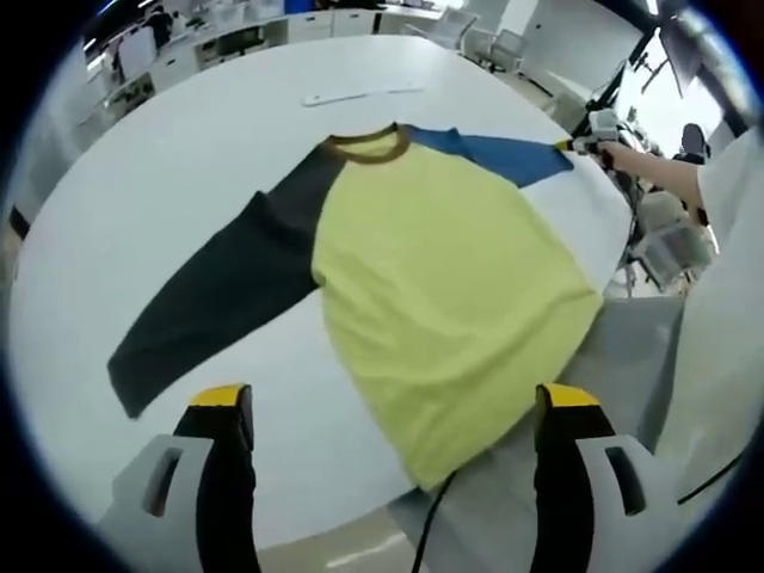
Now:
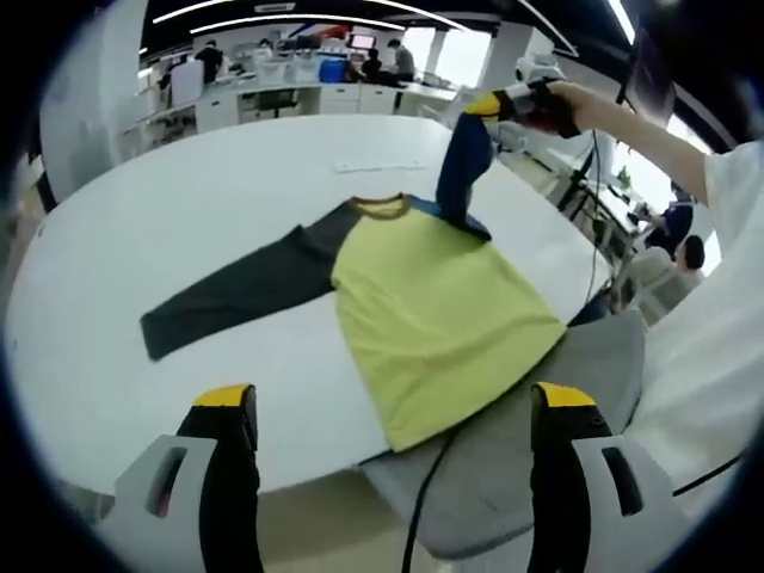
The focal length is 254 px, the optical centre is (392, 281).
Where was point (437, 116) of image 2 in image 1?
[423, 34]
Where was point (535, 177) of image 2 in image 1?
[537, 99]
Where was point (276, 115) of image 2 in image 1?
[239, 55]
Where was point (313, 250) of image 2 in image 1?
[283, 229]
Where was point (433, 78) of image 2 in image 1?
[415, 0]
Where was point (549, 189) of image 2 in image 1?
[550, 111]
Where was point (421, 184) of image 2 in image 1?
[420, 110]
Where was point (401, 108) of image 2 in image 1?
[381, 29]
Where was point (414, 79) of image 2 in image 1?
[394, 2]
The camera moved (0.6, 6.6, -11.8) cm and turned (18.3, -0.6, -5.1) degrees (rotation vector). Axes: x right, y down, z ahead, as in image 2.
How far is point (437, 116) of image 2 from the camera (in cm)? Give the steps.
In image 1: (423, 34)
Lens distortion: too large to triangulate
Depth: about 198.9 cm
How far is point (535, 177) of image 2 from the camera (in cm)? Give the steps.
In image 1: (537, 99)
Lens distortion: too large to triangulate
Depth: about 332.8 cm
